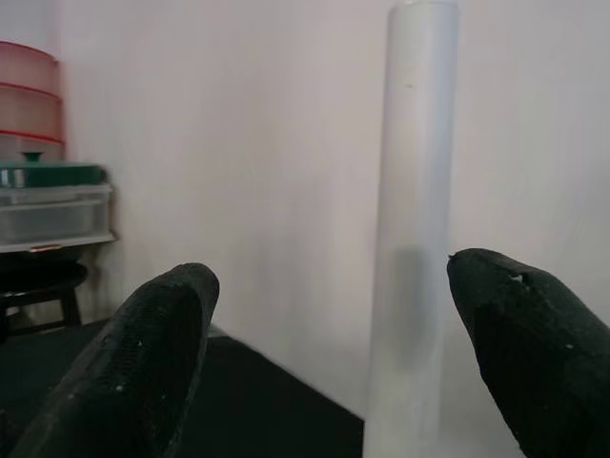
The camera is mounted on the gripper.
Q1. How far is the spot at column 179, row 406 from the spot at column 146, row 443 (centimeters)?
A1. 1 cm

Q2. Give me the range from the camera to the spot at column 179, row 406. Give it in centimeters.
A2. 7 cm

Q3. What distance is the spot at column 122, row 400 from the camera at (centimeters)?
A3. 6 cm

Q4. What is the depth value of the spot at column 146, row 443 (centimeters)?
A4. 6 cm

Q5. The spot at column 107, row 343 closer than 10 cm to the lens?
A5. yes

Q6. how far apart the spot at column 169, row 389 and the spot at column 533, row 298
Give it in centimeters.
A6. 7 cm

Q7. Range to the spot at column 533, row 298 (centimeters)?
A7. 7 cm

